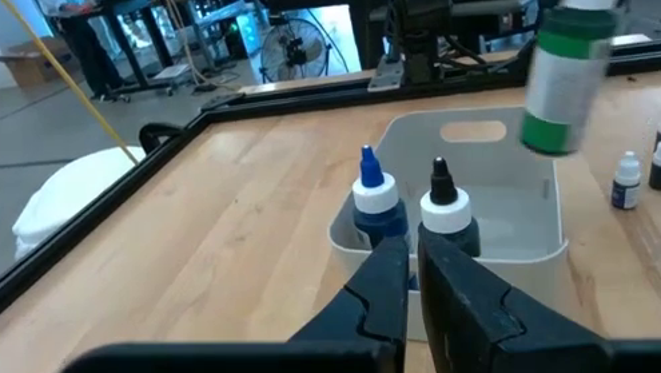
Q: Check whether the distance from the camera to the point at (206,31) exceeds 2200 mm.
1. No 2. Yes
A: 2. Yes
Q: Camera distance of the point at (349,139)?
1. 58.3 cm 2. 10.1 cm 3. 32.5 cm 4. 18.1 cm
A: 1. 58.3 cm
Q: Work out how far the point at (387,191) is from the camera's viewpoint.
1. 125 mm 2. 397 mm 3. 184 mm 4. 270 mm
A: 4. 270 mm
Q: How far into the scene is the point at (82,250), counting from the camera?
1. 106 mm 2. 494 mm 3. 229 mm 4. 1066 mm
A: 2. 494 mm
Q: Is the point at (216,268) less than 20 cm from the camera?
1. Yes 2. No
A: 2. No
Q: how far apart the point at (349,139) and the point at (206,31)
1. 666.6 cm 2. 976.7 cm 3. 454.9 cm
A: 3. 454.9 cm
